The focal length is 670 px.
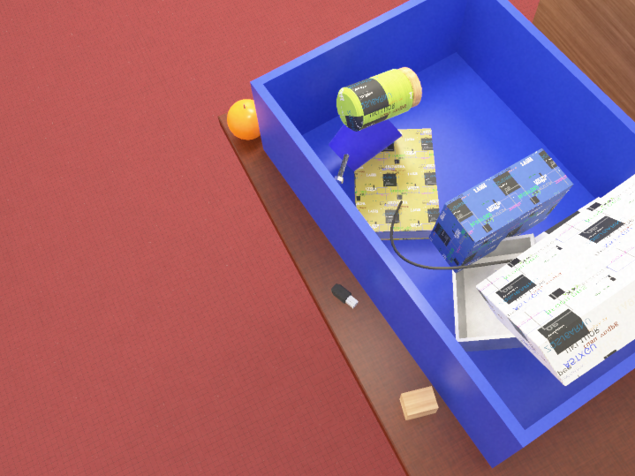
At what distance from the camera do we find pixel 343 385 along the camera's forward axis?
1.731m

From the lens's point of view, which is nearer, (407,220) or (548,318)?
(548,318)

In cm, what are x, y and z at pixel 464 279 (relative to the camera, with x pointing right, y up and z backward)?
(20.9, -5.9, -94.4)

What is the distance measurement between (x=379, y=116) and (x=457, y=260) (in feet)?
0.750

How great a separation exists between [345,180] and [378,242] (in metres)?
0.258

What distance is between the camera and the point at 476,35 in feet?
3.602

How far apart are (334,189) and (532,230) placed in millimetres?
344

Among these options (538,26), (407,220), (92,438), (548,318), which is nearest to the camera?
(548,318)

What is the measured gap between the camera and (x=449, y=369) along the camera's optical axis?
0.808 m

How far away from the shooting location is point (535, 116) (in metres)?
1.066

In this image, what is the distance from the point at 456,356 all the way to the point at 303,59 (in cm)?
47.9

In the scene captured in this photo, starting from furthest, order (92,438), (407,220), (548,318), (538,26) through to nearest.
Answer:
(92,438)
(538,26)
(407,220)
(548,318)

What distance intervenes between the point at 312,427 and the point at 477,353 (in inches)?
33.49

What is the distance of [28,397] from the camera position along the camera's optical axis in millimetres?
1750

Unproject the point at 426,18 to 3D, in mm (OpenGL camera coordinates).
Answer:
(170, 344, -1046)

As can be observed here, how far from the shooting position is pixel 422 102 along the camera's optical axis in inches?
44.55

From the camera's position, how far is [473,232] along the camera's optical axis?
0.813 metres

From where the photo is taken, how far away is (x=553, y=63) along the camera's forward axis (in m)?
0.963

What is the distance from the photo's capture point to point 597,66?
1242 mm

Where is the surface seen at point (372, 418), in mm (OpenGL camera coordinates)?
(140, -460, -1691)

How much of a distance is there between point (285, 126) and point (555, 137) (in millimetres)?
438

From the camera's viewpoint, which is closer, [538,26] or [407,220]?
[407,220]
